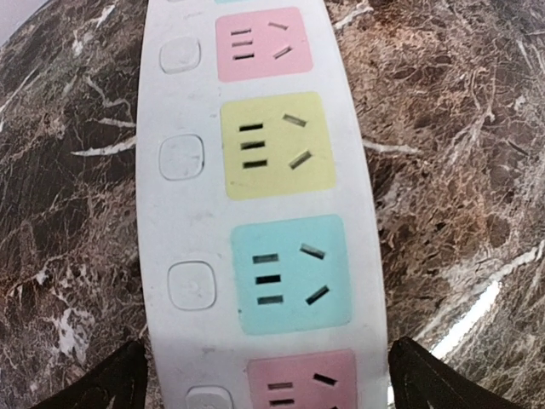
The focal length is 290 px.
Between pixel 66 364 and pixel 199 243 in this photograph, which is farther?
pixel 66 364

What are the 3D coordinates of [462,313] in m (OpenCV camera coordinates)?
(0.090, 0.049, 0.106)

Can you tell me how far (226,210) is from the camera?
8.9 cm

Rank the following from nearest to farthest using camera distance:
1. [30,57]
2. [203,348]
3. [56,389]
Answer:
[203,348], [56,389], [30,57]

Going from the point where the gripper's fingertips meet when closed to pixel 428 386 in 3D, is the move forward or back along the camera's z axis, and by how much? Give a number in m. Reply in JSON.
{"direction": "back", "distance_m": 0.026}

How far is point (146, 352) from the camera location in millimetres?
112

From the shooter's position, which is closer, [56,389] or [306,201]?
[306,201]

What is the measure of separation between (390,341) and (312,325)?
5.1 cm

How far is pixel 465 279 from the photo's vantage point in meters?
0.11

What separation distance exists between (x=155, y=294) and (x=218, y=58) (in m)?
0.09

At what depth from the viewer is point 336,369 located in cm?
8.0

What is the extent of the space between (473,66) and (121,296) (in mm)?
218

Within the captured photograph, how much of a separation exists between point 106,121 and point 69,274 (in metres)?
0.08

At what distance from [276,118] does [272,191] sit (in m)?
0.02

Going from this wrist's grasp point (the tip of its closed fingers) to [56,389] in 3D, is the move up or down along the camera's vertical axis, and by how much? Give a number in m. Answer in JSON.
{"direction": "down", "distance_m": 0.049}

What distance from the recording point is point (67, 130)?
0.13 m

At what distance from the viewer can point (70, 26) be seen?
145 millimetres

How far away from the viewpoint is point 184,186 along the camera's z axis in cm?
9.1

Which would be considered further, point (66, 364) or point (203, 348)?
point (66, 364)

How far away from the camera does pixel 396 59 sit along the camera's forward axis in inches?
4.92

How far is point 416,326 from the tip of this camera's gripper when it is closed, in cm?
6.5

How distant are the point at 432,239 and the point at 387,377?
0.206 ft

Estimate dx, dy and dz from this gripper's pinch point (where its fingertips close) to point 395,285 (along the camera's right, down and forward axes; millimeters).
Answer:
(52, -21, 18)

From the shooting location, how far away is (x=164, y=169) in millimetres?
92

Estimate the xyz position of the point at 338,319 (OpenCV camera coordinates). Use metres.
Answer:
(0.022, 0.034, 0.082)

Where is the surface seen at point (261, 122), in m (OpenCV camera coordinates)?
(-0.001, -0.027, 0.092)

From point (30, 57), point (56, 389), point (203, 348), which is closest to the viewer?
point (203, 348)
